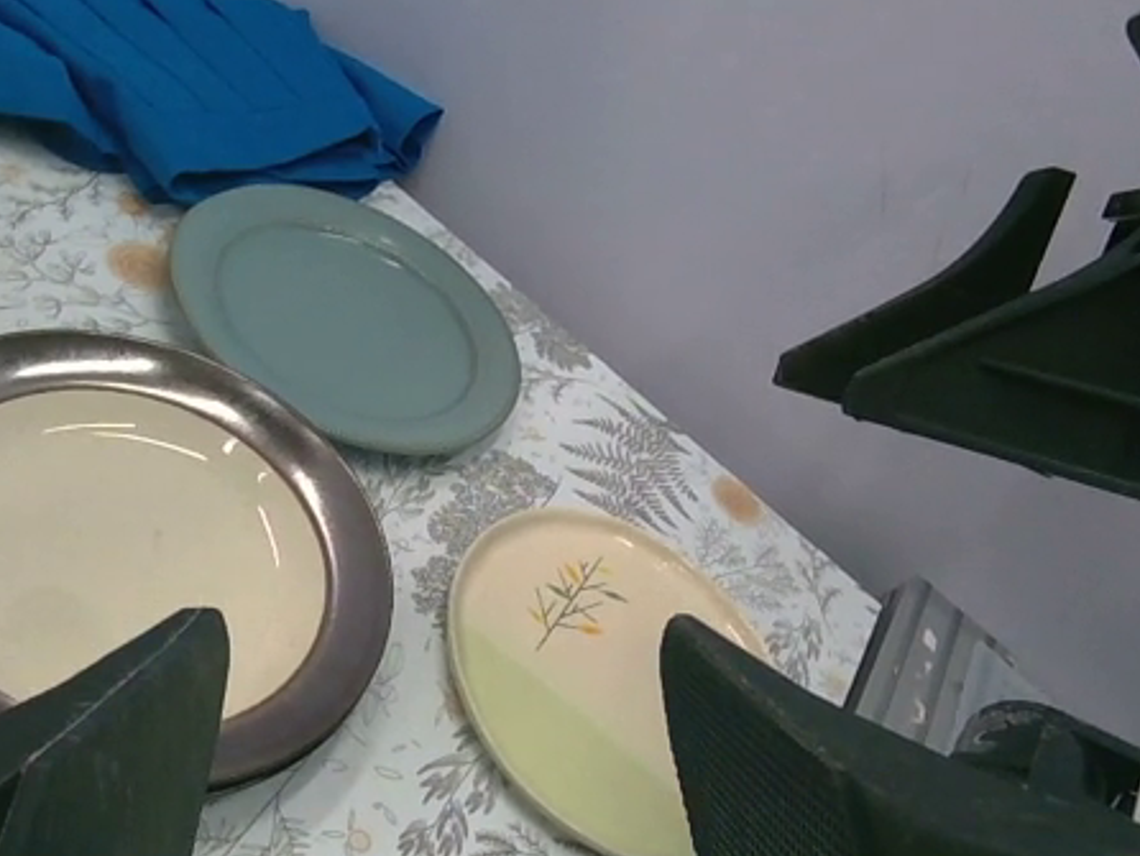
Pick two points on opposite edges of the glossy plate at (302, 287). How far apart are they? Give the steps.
Real span ≈ 21.9 cm
Opposite edges: (192, 210), (503, 422)
Span in the image = √((503 - 192)² + (422 - 210)²) = 376 px
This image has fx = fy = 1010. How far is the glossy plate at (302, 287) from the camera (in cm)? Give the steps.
Distance = focal length · real span / span in the image = 1010 · 21.9 / 376 = 58.8 cm
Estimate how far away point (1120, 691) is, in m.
0.681
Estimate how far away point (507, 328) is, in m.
0.648
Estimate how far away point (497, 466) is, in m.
0.596
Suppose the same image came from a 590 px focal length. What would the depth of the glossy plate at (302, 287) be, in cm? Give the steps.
Distance = focal length · real span / span in the image = 590 · 21.9 / 376 = 34.4 cm
